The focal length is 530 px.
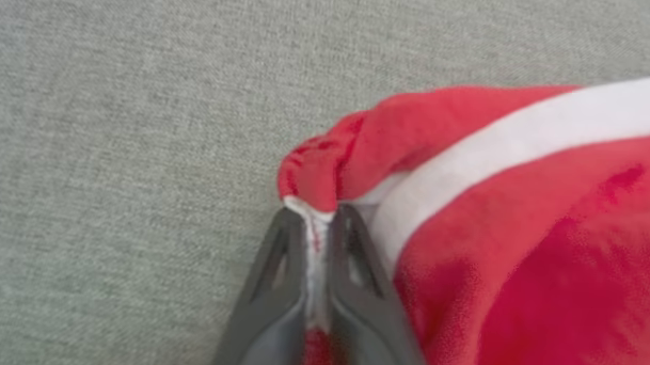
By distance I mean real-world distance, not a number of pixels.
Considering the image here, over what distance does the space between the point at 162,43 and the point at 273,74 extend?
0.100 ft

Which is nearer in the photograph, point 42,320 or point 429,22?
point 42,320

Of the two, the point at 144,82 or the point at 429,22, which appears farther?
the point at 429,22

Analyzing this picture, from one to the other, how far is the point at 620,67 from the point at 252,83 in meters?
0.126

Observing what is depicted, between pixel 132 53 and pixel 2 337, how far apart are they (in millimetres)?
74

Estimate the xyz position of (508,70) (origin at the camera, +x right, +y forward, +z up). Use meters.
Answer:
(0.056, 0.163, 0.035)

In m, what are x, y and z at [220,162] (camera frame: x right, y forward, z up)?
(-0.025, 0.123, 0.005)

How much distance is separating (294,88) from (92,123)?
0.170 feet

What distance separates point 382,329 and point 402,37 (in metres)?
0.107

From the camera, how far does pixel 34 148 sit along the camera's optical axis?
11.4cm

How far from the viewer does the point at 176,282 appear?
0.355 feet

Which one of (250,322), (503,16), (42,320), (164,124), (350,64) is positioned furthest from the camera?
(503,16)

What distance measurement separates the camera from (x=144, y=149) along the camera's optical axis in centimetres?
12.0

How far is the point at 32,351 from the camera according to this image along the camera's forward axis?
9.6 cm

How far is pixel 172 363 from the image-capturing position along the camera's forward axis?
0.101m

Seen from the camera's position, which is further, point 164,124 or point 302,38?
point 302,38

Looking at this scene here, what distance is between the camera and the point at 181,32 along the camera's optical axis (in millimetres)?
139

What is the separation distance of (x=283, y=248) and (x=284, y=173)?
0.099 ft

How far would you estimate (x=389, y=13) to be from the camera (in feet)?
0.534

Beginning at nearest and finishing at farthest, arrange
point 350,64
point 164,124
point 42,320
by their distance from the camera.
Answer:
1. point 42,320
2. point 164,124
3. point 350,64

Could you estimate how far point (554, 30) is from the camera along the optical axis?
18.0 cm

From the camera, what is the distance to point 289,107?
13.6 cm

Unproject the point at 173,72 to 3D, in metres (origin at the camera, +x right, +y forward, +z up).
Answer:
(-0.039, 0.132, 0.029)
